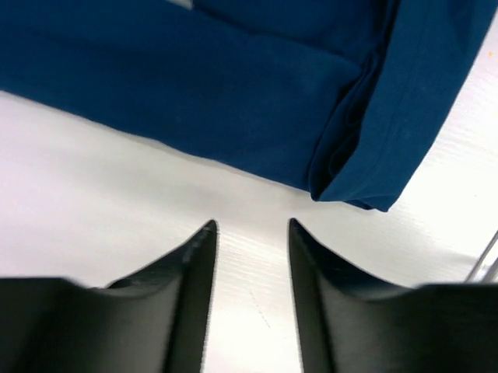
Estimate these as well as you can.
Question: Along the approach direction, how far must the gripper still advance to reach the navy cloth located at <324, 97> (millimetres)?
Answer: 93 millimetres.

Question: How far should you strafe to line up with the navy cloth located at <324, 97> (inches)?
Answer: 1.9 inches to the right.

